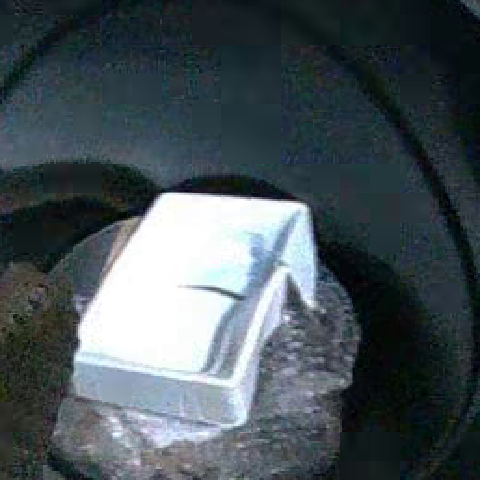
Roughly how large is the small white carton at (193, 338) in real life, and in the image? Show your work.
Physical span: about 12.0 cm
Edges: (182, 420), (214, 196)
Span in the image = sqrt((214 - 182)^2 + (420 - 196)^2) = 226 px
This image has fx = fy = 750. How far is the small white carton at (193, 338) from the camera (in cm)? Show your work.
Distance from the camera = focal length * physical span / span in the image = 750 * 12.0 / 226 = 39.8 cm
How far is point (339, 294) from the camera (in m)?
0.365
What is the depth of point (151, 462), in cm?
36.0
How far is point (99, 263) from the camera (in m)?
0.431
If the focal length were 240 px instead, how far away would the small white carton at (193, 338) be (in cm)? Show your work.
Distance from the camera = focal length * physical span / span in the image = 240 * 12.0 / 226 = 12.7 cm
